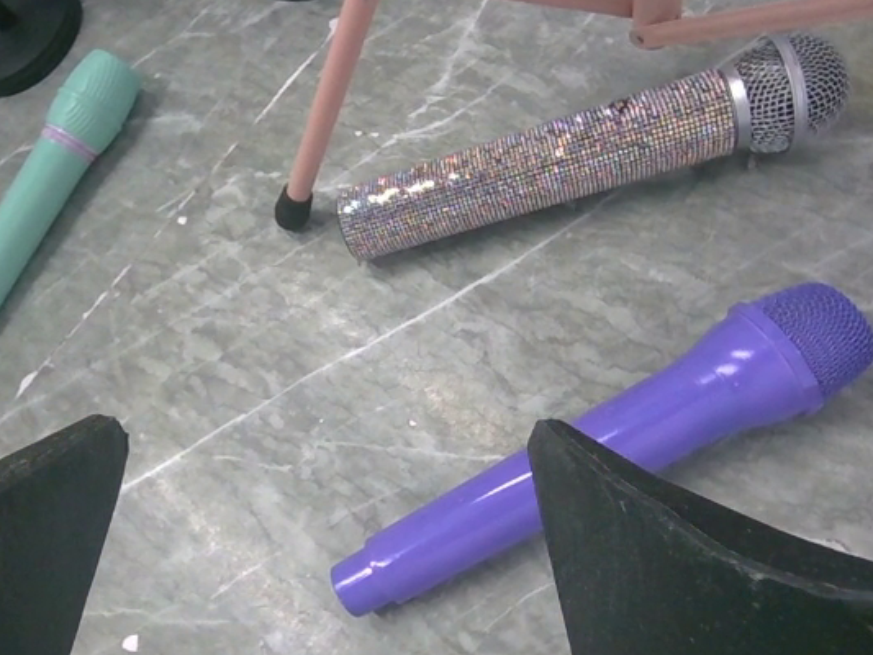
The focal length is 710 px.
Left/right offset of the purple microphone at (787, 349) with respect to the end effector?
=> right 166 millimetres
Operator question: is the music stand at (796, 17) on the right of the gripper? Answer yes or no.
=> yes
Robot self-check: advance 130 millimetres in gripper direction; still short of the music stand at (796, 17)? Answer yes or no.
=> yes
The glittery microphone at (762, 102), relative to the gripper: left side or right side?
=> right
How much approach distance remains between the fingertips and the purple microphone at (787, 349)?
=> 84 millimetres
